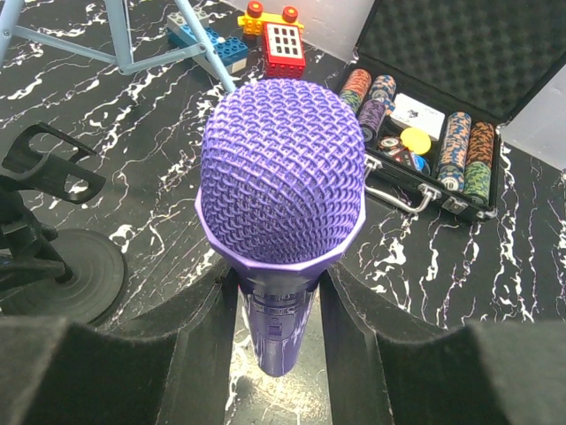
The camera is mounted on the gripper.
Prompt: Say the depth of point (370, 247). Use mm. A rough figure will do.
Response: 463 millimetres

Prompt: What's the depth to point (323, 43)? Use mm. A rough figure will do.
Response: 671 millimetres

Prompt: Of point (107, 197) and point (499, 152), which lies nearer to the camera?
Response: Point (107, 197)

